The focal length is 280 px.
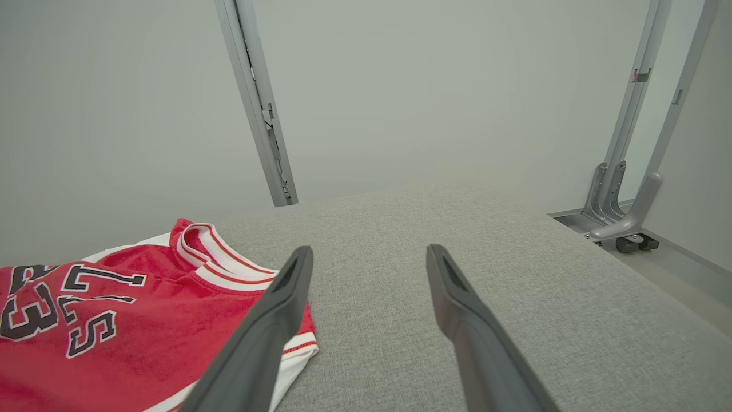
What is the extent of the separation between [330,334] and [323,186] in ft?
1.819

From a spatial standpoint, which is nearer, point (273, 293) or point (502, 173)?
point (273, 293)

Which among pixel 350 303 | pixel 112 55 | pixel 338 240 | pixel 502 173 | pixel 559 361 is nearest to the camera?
pixel 559 361

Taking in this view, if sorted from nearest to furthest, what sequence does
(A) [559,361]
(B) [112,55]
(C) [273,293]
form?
(C) [273,293] < (A) [559,361] < (B) [112,55]

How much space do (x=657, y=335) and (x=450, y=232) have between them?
0.655 ft

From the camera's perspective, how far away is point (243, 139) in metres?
0.666

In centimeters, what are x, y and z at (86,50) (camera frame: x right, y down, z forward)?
(-55.2, -30.6, 53.1)

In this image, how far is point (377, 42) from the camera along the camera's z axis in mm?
617

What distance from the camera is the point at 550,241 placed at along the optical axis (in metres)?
0.318

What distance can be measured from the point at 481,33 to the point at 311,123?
44.3 centimetres

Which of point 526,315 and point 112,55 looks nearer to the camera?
point 526,315

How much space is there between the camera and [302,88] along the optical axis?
64.2 cm

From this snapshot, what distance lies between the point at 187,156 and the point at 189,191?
0.088m

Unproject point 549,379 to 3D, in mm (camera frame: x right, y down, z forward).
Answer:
(123, 116, 182)

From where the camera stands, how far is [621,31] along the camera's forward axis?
653 millimetres

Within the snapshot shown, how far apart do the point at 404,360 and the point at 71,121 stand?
808 millimetres

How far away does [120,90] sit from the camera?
572 millimetres

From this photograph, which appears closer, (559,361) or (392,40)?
(559,361)

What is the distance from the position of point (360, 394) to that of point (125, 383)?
16.5cm

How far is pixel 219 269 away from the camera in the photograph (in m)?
0.281

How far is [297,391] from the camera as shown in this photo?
7.58 inches

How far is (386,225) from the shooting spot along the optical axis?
1.238 feet

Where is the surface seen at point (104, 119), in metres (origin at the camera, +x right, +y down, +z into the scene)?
(-0.561, -0.183, 0.589)
